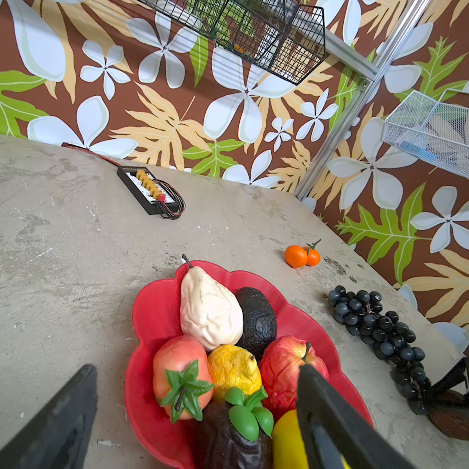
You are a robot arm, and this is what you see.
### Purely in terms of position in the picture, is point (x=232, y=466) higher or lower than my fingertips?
lower

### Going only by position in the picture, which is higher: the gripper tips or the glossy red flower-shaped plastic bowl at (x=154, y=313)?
the glossy red flower-shaped plastic bowl at (x=154, y=313)

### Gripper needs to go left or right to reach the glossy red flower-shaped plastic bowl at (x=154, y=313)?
left

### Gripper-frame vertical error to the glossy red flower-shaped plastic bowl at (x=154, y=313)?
down by 4.3 inches

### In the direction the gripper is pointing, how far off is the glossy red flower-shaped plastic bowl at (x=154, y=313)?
about 6.0 inches

